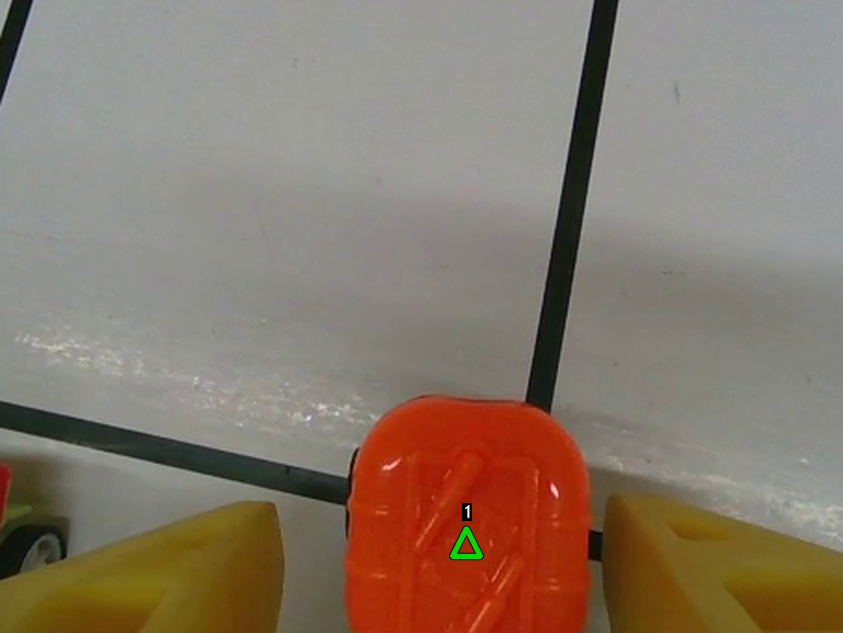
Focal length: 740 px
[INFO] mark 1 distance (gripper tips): 2 cm.
